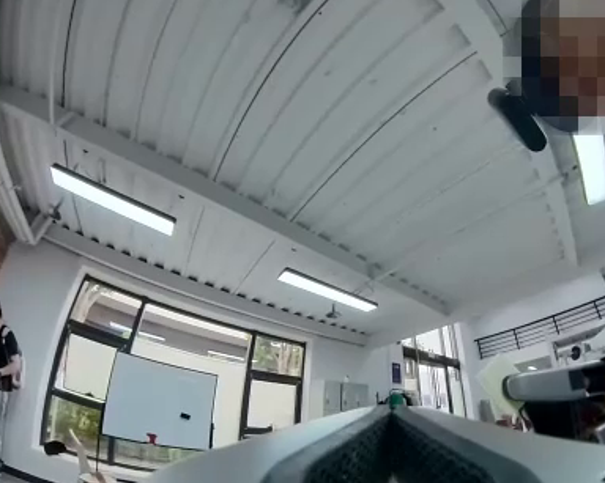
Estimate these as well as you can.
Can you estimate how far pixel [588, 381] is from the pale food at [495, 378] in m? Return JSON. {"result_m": 0.09}
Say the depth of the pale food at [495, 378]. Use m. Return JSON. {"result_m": 0.15}
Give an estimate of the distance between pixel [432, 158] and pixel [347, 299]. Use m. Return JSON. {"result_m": 1.69}
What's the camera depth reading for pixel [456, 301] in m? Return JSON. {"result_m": 3.01}
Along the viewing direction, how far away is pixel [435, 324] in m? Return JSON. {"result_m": 3.23}
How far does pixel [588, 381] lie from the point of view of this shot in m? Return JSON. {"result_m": 0.08}
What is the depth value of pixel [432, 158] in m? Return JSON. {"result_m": 1.57}
